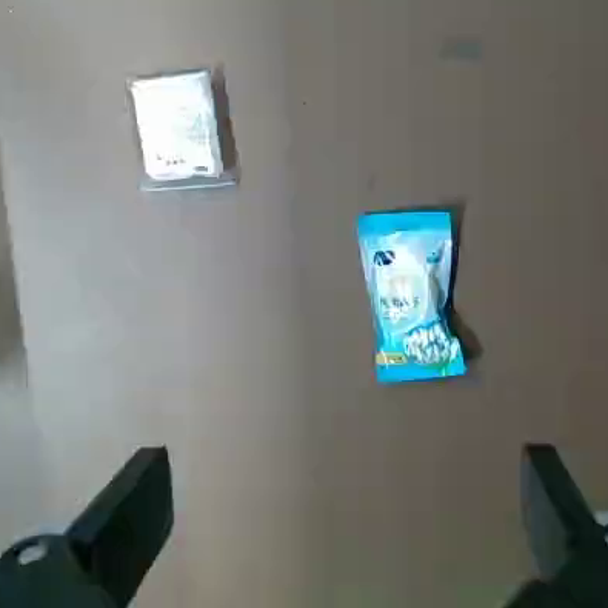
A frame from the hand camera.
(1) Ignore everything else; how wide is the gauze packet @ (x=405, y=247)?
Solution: Maybe 78mm.
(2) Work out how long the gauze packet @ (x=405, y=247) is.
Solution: Best guess, 172mm.
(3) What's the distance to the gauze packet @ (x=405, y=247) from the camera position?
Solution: 595mm or so.
